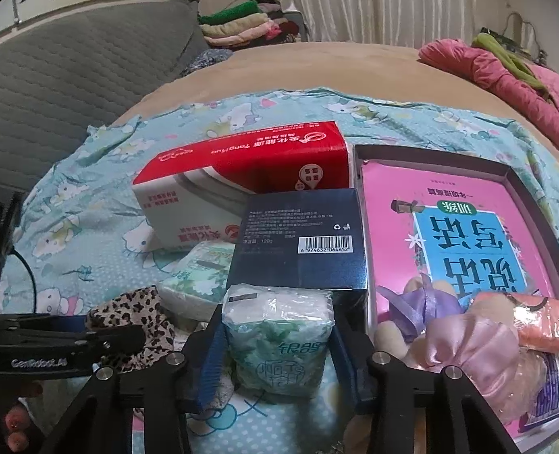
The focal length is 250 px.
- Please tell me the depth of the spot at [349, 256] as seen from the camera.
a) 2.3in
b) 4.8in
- b)
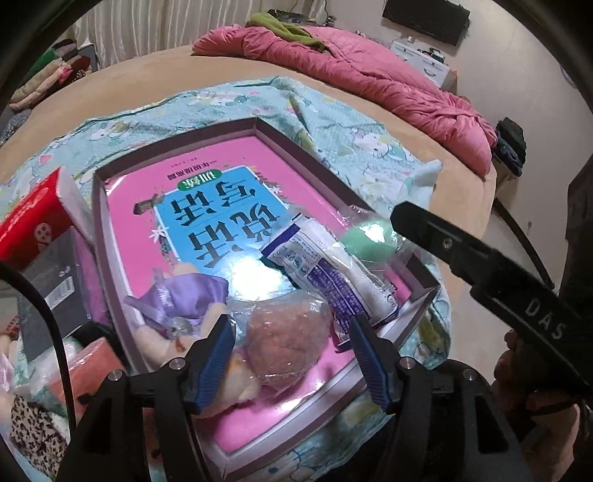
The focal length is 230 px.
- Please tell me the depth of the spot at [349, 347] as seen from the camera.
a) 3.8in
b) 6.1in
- b)
